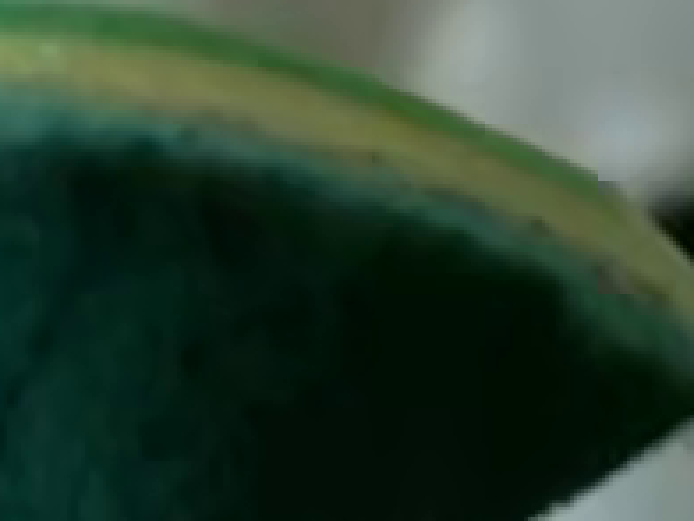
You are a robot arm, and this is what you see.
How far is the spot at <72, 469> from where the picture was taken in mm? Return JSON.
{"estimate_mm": 65}

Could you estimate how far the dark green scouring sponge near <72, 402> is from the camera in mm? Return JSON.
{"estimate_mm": 65}

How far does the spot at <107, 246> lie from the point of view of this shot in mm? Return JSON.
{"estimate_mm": 68}

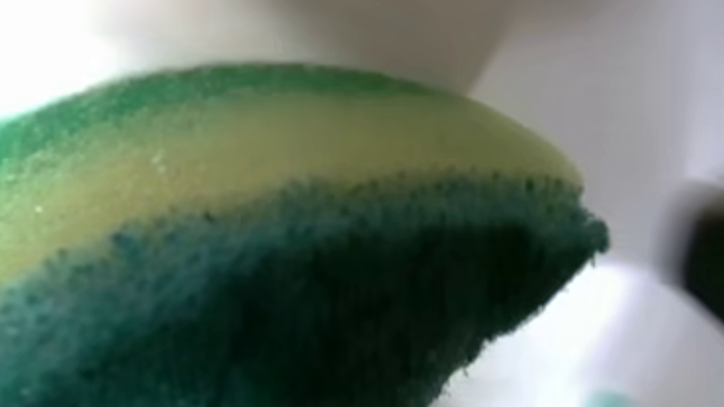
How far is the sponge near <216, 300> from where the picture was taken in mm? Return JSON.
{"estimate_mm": 66}

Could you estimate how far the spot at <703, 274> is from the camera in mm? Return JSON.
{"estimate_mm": 110}

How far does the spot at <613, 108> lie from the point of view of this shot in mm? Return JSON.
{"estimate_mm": 100}

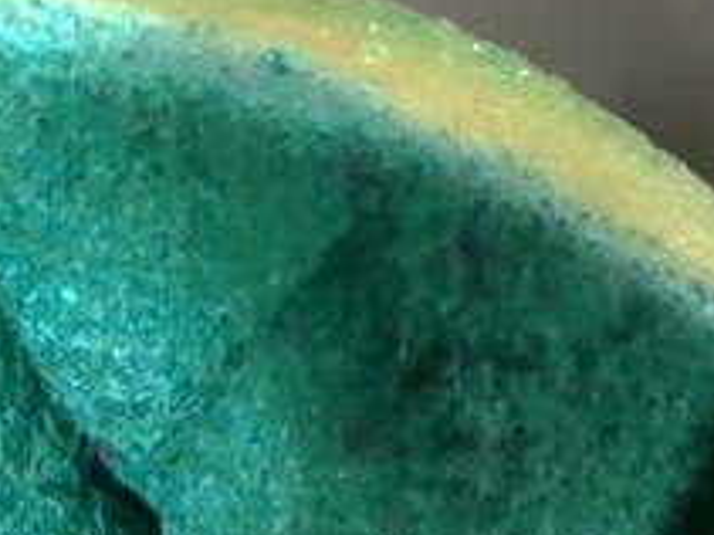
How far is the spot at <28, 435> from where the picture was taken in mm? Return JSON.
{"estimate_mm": 68}

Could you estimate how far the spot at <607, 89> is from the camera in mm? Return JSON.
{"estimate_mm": 201}

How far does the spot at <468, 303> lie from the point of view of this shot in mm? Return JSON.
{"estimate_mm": 65}

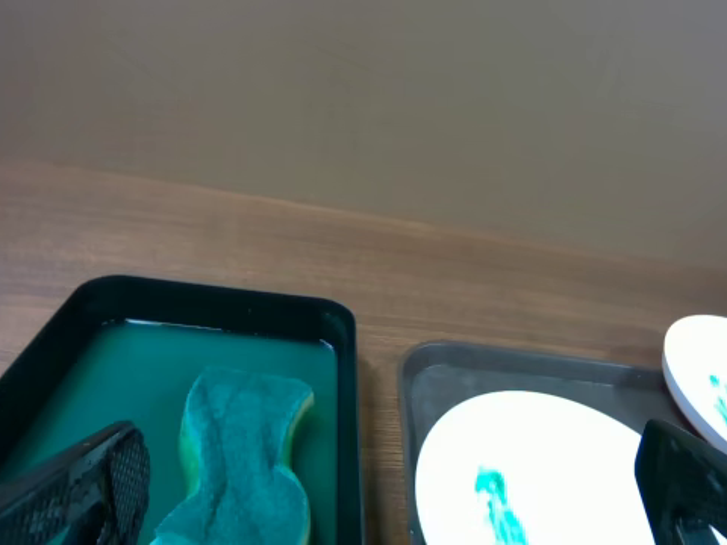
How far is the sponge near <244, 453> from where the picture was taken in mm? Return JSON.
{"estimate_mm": 251}

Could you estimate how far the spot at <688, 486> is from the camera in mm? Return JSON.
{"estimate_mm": 76}

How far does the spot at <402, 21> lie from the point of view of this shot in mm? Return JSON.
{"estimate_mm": 500}

